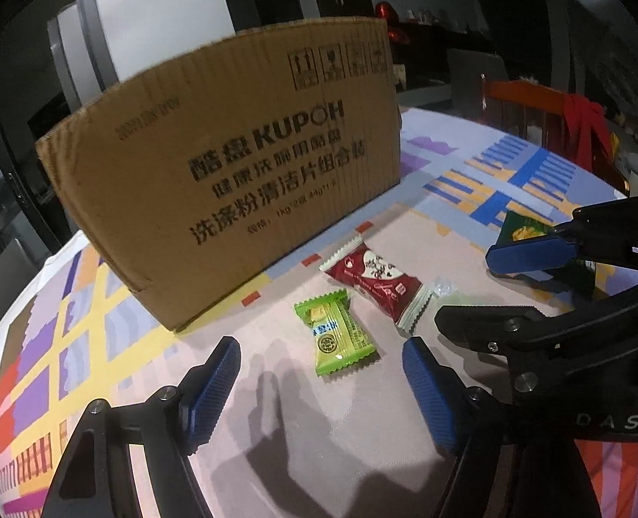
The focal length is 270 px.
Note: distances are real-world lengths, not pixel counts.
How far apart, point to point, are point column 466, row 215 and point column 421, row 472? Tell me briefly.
It's about 0.186m.
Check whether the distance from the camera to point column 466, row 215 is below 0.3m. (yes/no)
Yes
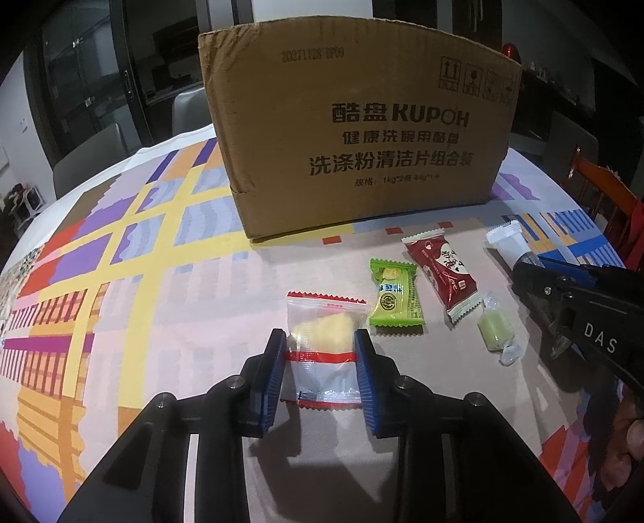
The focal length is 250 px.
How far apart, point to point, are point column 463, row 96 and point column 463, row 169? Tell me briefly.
It's about 0.066m.
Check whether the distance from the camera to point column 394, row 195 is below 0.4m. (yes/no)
Yes
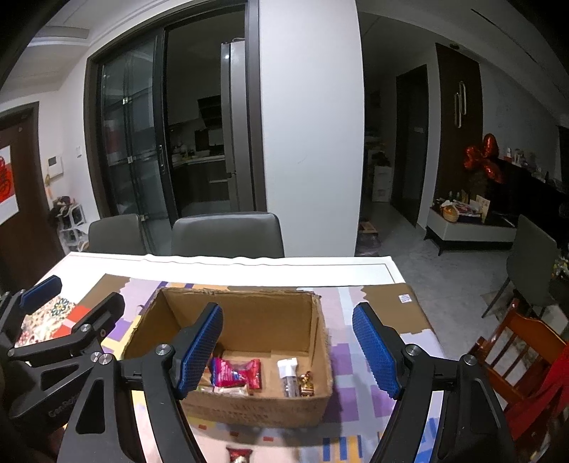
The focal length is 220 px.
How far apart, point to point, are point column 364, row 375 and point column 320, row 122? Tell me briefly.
It's about 1.219m.
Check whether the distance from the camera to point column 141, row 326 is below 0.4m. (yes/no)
Yes
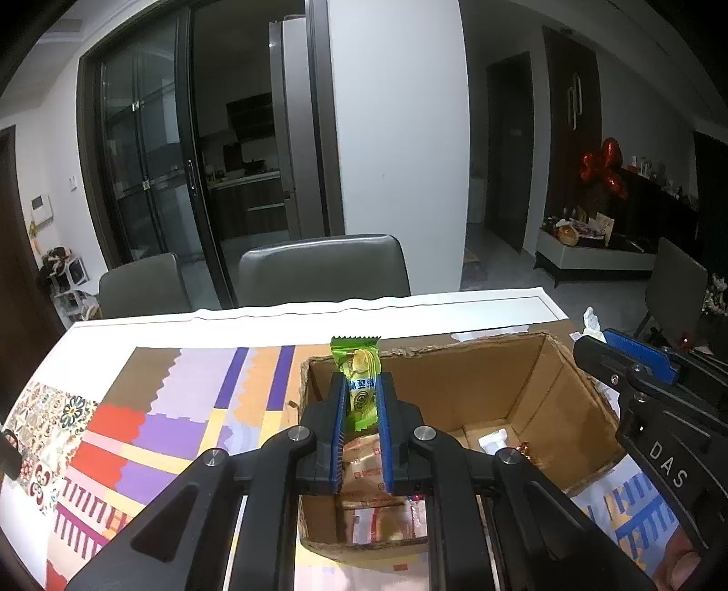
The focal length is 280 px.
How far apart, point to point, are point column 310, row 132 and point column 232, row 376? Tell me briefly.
It's about 1.155m.
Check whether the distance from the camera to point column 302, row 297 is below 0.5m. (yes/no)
No
